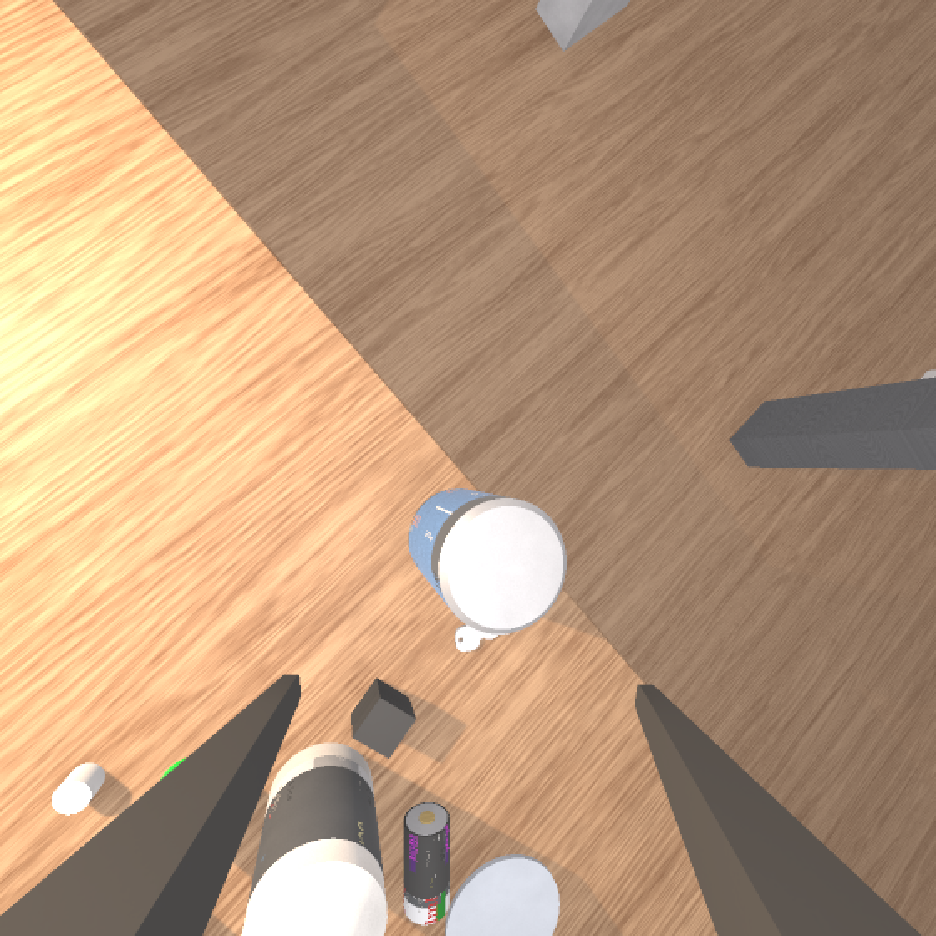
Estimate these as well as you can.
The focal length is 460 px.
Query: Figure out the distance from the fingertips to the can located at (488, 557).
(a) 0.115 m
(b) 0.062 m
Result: a
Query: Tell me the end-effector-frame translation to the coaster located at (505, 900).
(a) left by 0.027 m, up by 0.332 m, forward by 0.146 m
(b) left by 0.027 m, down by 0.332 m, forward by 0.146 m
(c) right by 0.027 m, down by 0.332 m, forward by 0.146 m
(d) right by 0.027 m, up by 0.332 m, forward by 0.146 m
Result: c
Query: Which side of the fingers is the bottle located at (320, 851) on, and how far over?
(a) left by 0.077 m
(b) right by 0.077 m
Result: a
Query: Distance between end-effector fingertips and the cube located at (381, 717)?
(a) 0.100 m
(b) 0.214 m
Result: b
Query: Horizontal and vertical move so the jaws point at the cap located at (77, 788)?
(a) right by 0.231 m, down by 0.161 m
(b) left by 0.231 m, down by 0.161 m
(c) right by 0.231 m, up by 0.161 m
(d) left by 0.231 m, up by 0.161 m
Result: b
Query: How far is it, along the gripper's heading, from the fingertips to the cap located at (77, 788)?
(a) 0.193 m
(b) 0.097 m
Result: b
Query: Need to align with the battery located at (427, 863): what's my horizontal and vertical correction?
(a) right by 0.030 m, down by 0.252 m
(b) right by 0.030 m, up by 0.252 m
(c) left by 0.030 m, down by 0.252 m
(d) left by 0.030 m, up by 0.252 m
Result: c
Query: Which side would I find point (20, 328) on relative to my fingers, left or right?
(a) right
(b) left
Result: b
